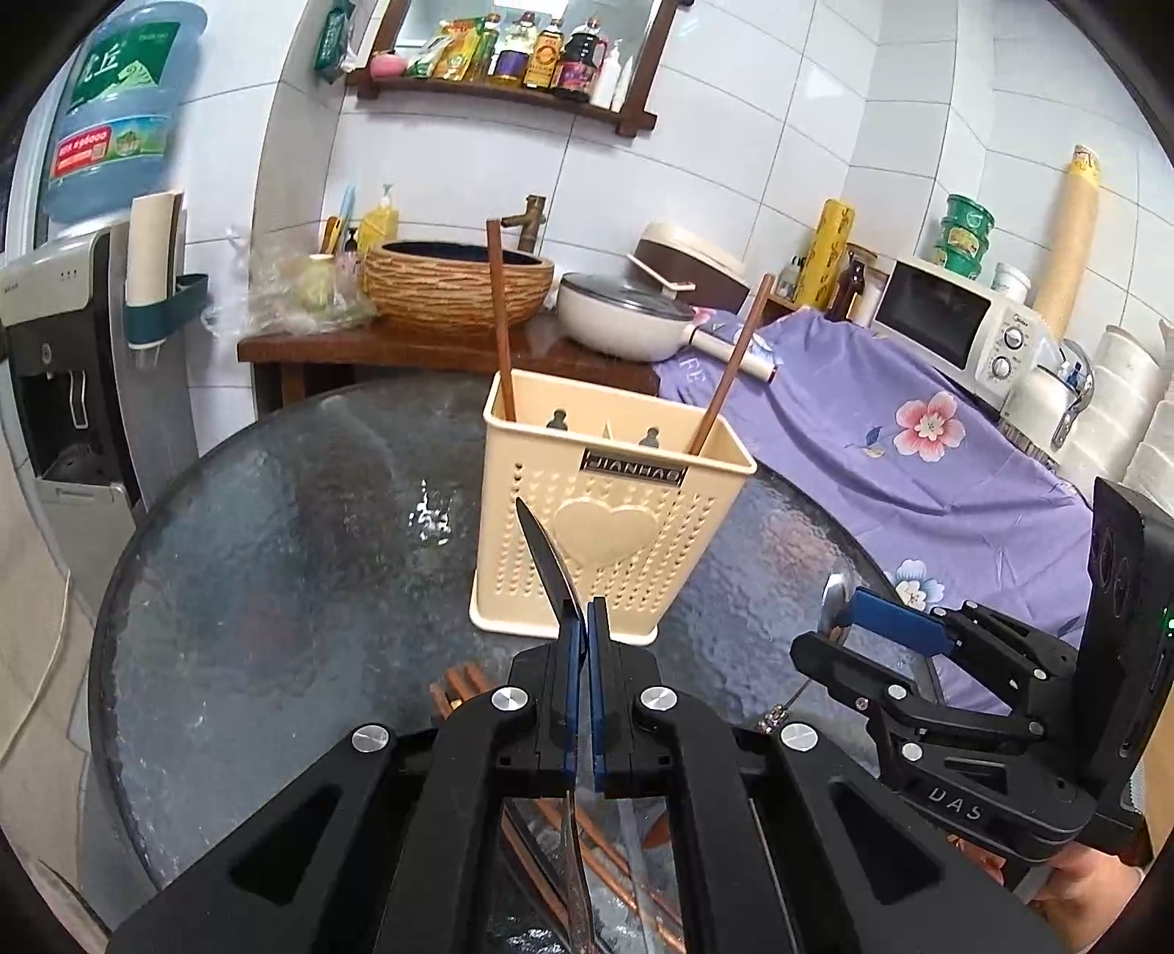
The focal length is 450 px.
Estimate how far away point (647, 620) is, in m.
0.297
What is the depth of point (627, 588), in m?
0.274
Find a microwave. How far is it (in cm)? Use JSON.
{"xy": [935, 316], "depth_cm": 75.1}
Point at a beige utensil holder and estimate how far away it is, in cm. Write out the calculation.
Location: (629, 514)
Edge pixels: (482, 497), (717, 529)
Size in pixels = √((717 - 482)² + (529 - 497)²) = 237 px
Real size ≈ 13.0 cm
Depth = focal length × real size / size in pixels = 450 × 13.0 / 237 = 24.7 cm
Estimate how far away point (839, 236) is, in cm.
96.4
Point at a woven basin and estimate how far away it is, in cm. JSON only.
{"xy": [434, 286], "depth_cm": 66.1}
